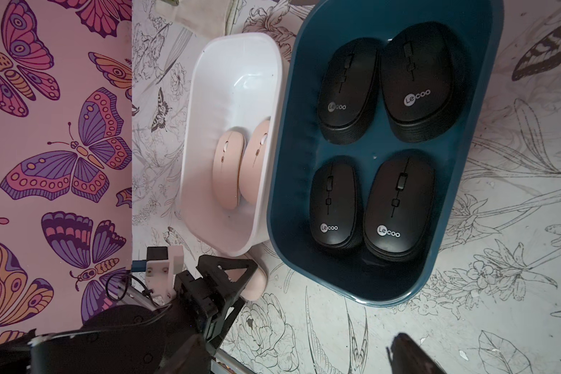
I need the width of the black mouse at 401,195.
0.054 metres.

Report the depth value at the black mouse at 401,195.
0.222 metres.

